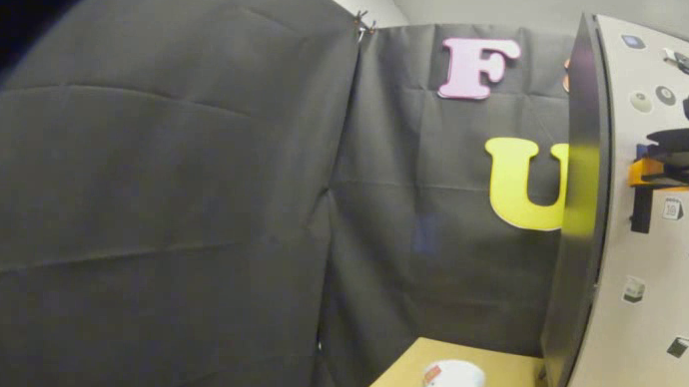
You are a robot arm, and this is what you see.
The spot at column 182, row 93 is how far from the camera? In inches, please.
26.2

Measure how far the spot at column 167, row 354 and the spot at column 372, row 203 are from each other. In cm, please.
78.1

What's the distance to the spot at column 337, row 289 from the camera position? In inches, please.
40.3

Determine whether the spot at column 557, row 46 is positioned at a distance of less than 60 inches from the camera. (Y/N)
Y

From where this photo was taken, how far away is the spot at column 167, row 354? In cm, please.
57.9

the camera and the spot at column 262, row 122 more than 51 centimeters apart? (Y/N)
Y

